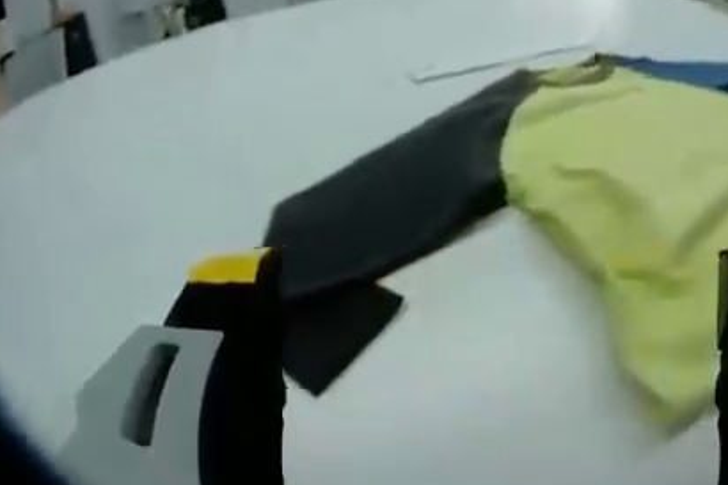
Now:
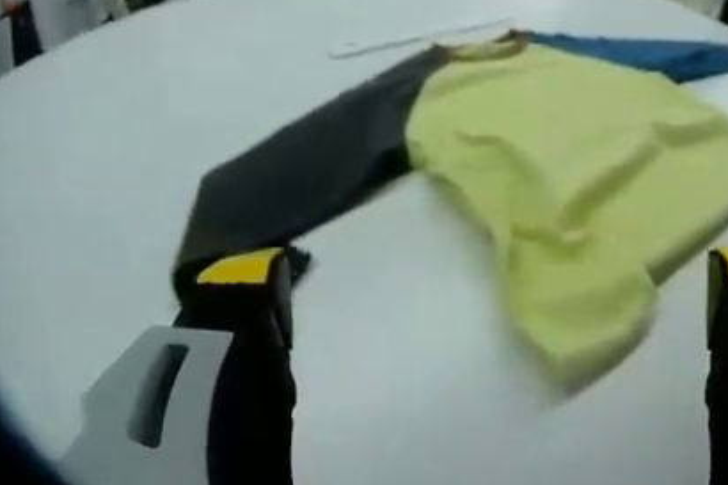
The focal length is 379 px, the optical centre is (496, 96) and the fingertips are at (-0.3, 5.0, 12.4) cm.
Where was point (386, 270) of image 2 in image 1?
[485, 313]
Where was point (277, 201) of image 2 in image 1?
[360, 236]
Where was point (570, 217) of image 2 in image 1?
[677, 255]
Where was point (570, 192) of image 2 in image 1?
[676, 228]
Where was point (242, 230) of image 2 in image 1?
[321, 265]
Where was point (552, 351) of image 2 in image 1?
[664, 393]
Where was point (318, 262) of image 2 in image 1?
[410, 303]
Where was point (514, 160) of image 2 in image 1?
[613, 195]
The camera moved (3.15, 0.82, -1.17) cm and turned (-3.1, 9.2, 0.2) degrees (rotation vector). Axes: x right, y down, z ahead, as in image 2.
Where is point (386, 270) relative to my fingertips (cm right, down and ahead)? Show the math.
Match in image 1: (485, 313)
Lens distortion: too large to triangulate
Depth by eye ≈ 21.3 cm
Right of the camera ≈ -7.0 cm
Down from the camera ≈ 11.0 cm
From the fingertips = (right, down, depth) - fingertips = (-7.0, 11.0, 21.3) - (-0.3, 5.0, 12.4) = (-6.7, 6.0, 8.9) cm
Between the fingers? no
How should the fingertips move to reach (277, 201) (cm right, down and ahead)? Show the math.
Match in image 1: (360, 236)
Lens distortion: too large to triangulate
Depth by eye ≈ 24.4 cm
Right of the camera ≈ -16.6 cm
Down from the camera ≈ 8.0 cm
From the fingertips = (right, down, depth) - fingertips = (-16.6, 8.0, 24.4) - (-0.3, 5.0, 12.4) = (-16.3, 3.0, 12.0) cm
Between the fingers? no
